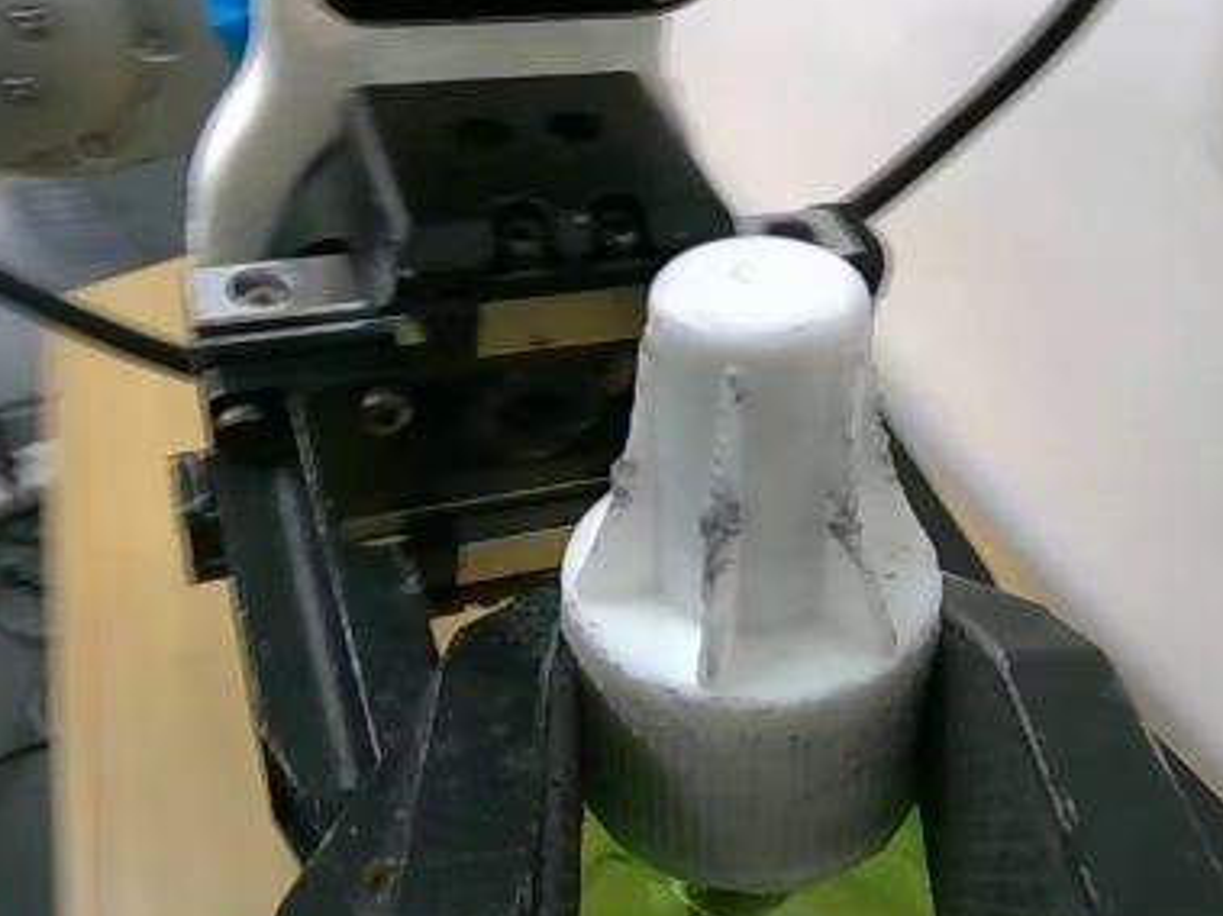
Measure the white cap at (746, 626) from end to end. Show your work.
True size ≈ 4.4 cm
Opposite edges: (708, 885), (803, 244)
Apparent size = sqrt((803 - 708)^2 + (885 - 244)^2) = 648 px
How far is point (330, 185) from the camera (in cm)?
14.6
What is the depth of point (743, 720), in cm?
7.8
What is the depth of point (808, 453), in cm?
7.6
